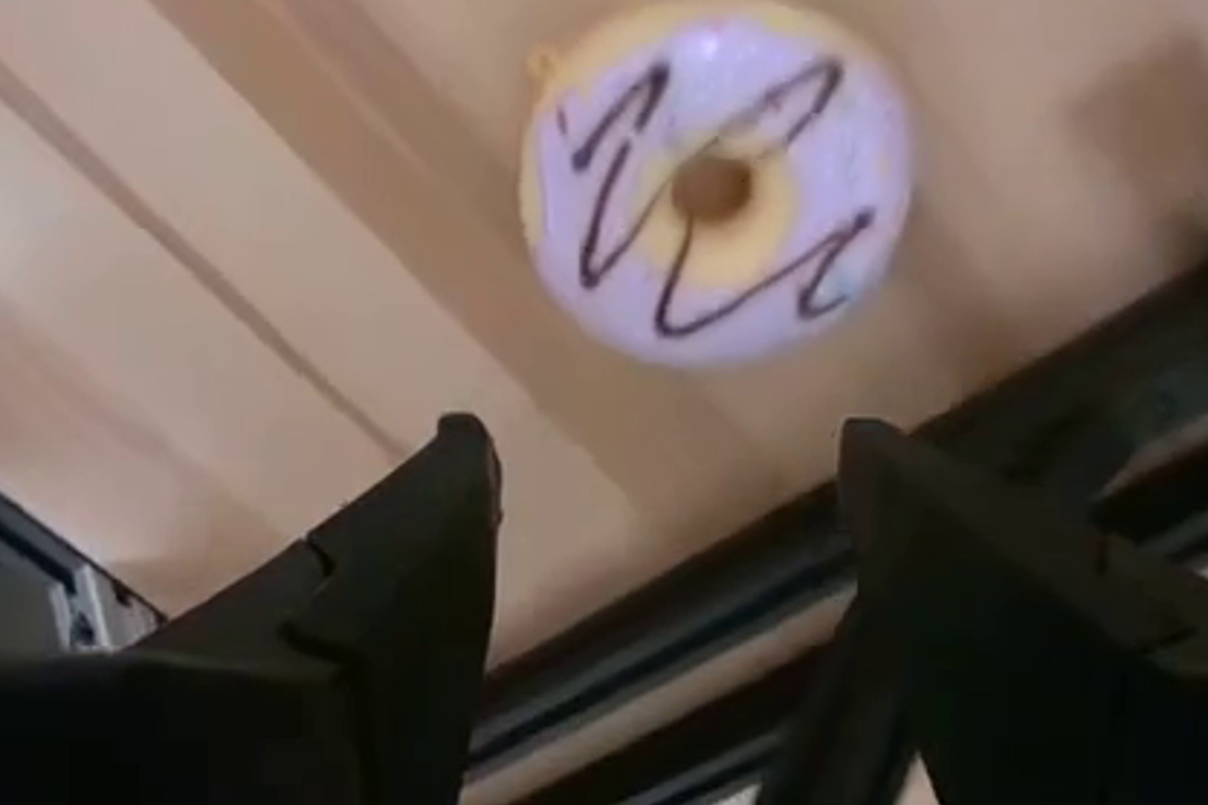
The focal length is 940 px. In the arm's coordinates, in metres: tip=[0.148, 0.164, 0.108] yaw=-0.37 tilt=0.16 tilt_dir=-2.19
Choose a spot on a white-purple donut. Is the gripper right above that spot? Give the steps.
White-purple donut: at (716, 178)
Spot straight below the gripper: (653, 148)
Offset right in the image ≈ 0.014 m
Offset up in the image ≈ -0.009 m
Image right, in the arm's axes = (cos(yaw), sin(yaw)) = (cos(-0.37), sin(-0.37)) = (0.932, -0.362)
Image up, in the arm's axes = (-sin(yaw), cos(yaw)) = (0.362, 0.932)
Move = offset right × image right + offset up × image up = 0.014 × (0.932, -0.362) + (-0.009) × (0.362, 0.932) = (0.010, -0.013) m
Goal = tip + move = (0.148, 0.164) + (0.010, -0.013) = (0.158, 0.151) m
Distance to move = √(0.010² + (-0.013)²) = 0.016 m
Lined up (within 0.02 m)? 0.016 < 0.02, so yes
